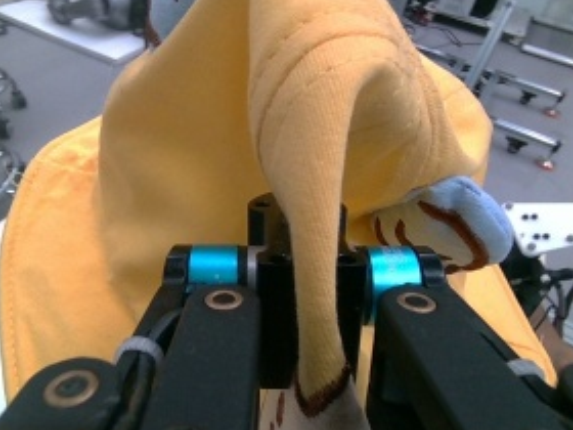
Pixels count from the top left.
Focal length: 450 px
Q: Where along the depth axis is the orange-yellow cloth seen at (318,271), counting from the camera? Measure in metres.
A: Looks like 0.077 m.
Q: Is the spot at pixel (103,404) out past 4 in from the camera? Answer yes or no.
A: no
